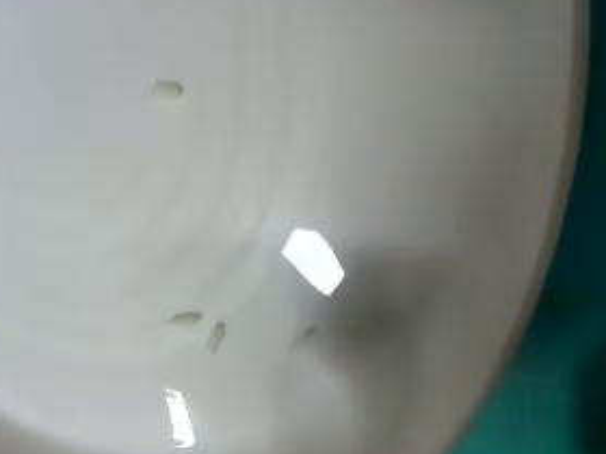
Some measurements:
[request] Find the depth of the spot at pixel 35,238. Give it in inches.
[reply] 5.1 in.
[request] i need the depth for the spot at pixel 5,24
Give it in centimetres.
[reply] 12.0 cm.
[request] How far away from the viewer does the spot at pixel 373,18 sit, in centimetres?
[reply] 9.0 cm.
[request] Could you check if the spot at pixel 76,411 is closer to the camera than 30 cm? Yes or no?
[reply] Yes.
